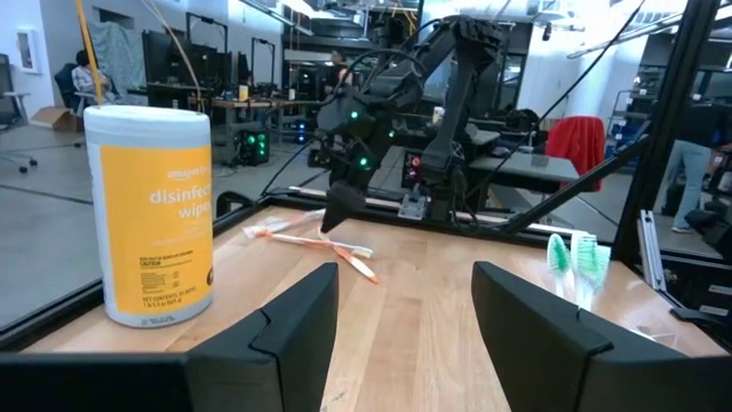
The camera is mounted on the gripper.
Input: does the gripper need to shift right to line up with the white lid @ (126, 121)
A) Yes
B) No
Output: B)
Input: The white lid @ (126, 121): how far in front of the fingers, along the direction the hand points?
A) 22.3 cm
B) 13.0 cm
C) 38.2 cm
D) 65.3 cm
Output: A)
